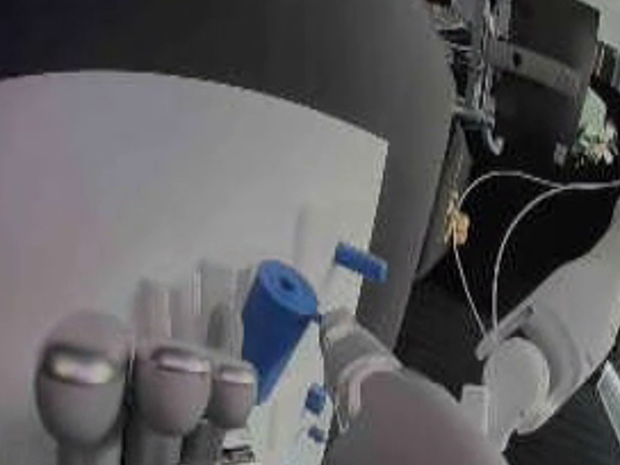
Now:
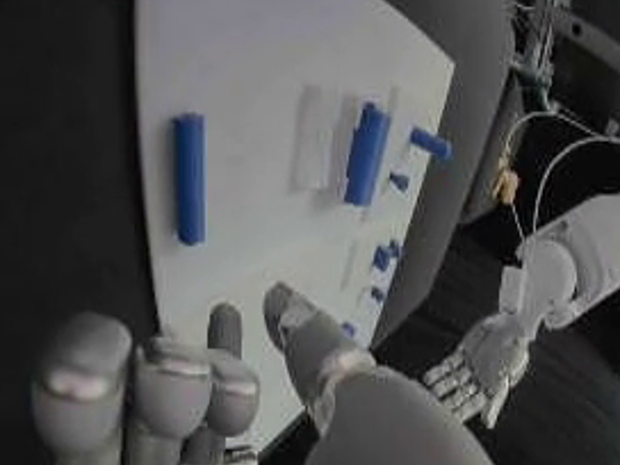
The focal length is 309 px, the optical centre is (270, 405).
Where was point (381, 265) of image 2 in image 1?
[314, 408]
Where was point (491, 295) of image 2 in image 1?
[456, 347]
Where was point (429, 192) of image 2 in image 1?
[372, 291]
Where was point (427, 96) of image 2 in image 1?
[354, 197]
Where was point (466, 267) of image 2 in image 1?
[425, 316]
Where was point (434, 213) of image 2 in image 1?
[380, 306]
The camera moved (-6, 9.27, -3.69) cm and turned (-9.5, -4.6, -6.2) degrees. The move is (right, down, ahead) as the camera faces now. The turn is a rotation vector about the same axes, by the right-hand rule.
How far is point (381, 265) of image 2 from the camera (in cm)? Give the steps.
Same point in image 1: (314, 408)
Lens distortion: too large to triangulate
Depth by eye ≈ 33.6 cm
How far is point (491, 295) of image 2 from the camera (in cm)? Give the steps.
Same point in image 1: (456, 347)
Lens distortion: too large to triangulate
Depth by eye ≈ 180.3 cm
